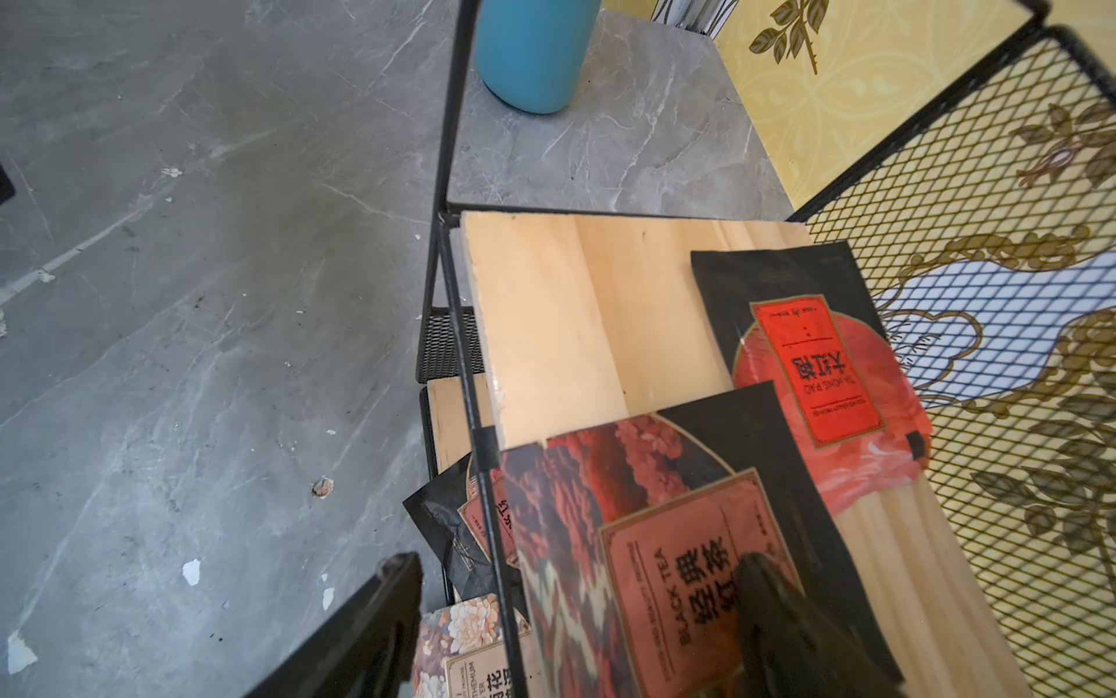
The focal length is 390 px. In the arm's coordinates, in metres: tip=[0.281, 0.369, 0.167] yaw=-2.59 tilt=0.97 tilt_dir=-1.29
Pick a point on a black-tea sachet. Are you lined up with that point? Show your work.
Black-tea sachet: pixel (664, 544)
Where the gripper would land if it went straight down: (572, 575)
Error right in the image ≈ 0.019 m
Error up in the image ≈ 0.006 m
Image right, in the arm's axes = (cos(yaw), sin(yaw)) = (cos(-2.59), sin(-2.59)) = (-0.852, -0.524)
Image up, in the arm's axes = (-sin(yaw), cos(yaw)) = (0.524, -0.852)
Move = error right * image right + error up * image up = 0.019 * (-0.852, -0.524) + 0.006 * (0.524, -0.852) = (-0.013, -0.015) m
New position = tip + move = (0.281, 0.369) + (-0.013, -0.015) = (0.268, 0.354) m
Distance to move = sqrt((-0.013)^2 + (-0.015)^2) = 0.01985 m
Lined up (within 0.02 m)? 0.01985 < 0.02, so yes
